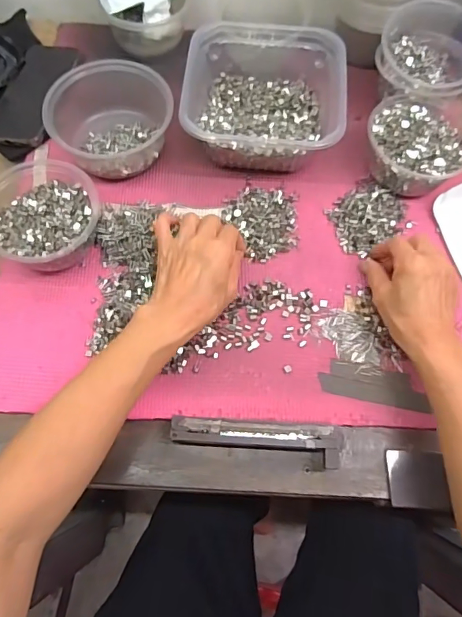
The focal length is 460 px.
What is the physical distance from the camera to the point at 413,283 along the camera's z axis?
41.1cm

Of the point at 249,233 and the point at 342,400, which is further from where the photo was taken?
the point at 249,233

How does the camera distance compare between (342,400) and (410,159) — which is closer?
(342,400)

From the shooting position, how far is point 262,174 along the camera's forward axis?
0.54 meters

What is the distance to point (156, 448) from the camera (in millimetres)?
432

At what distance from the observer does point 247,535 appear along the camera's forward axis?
2.104 feet

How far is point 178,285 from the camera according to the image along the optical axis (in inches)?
16.27

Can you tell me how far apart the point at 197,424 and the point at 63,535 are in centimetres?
68.8

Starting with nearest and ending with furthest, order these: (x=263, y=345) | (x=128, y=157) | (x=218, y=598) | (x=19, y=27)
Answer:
(x=263, y=345)
(x=128, y=157)
(x=218, y=598)
(x=19, y=27)

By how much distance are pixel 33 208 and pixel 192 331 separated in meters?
0.21

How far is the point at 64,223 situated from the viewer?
0.45m

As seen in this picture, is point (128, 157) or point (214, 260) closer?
point (214, 260)

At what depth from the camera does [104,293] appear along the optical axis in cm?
47.5

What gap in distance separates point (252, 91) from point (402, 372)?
14.90 inches

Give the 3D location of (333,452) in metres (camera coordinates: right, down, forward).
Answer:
(0.091, 0.128, 0.409)

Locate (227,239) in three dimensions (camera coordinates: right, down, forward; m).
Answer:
(-0.003, -0.065, 0.435)

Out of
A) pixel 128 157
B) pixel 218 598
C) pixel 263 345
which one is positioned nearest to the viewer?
pixel 263 345

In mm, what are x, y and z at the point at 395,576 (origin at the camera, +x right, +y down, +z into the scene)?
(182, 296, 509)

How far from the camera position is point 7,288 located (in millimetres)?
476

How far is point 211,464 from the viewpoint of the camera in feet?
1.40

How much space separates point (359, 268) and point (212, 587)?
1.390 ft

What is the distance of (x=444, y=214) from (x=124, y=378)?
38.6 cm

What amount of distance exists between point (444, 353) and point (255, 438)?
17.9cm
